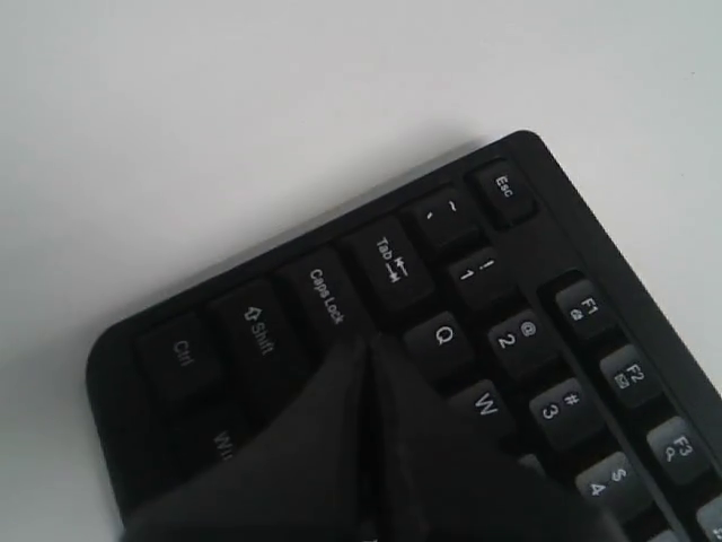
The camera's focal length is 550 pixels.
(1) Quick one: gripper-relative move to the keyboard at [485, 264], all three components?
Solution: Right 32 mm; up 19 mm; forward 34 mm.
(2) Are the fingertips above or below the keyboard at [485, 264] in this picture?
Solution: Below.
